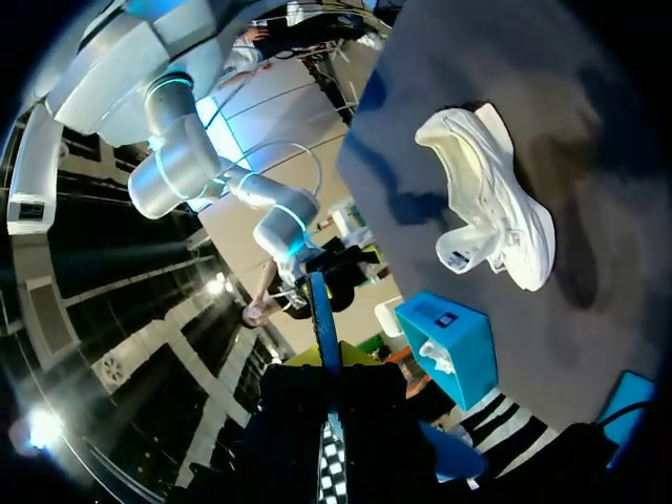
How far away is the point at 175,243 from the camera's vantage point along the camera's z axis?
5.191 meters

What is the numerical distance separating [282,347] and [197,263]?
13.206ft

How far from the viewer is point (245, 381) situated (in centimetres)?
537.0

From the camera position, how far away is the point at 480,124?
19.6 cm

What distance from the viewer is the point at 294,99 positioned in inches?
77.76

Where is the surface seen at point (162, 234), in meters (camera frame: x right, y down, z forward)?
(-4.799, -0.628, 4.815)

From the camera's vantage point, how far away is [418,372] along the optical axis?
317.7 cm

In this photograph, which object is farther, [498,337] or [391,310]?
[391,310]

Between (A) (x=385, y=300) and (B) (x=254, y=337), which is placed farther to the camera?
(B) (x=254, y=337)

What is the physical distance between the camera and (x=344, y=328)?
2630mm

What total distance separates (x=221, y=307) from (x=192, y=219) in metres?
2.859

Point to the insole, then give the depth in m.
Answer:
[323, 315], 0.095 m

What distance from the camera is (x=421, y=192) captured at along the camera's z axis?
498mm

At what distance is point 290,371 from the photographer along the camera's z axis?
8.0 centimetres

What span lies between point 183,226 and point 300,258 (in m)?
6.898

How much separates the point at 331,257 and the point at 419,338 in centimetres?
63.6

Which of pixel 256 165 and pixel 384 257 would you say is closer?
pixel 384 257

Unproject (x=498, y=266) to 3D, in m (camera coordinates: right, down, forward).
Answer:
(0.241, 0.013, 0.261)
